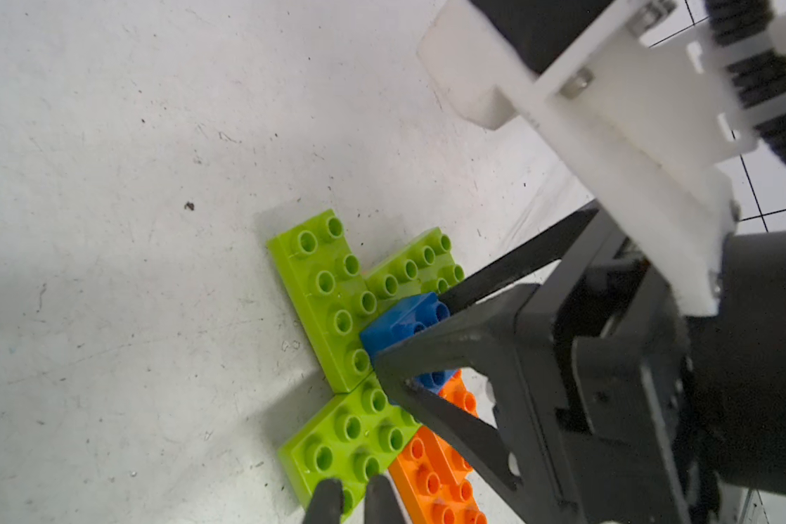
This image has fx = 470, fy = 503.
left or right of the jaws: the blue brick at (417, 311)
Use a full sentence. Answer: Horizontally, the blue brick at (417, 311) is offset from the gripper to the right.
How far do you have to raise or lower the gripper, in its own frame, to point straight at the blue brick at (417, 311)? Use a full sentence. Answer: The TCP, moving up or down in the gripper frame to center on the blue brick at (417, 311), needs to go 2.4 centimetres down.
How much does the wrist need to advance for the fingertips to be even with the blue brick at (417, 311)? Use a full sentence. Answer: The remaining forward travel before the fingers are even with the blue brick at (417, 311) is 8.9 centimetres.
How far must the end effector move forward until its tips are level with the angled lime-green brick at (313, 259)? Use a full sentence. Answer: The axial distance from the jaws to the angled lime-green brick at (313, 259) is 9.9 centimetres.
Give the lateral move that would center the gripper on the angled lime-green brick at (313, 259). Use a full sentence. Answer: Measured sideways from the fingers, the position of the angled lime-green brick at (313, 259) is 0.7 centimetres to the left.
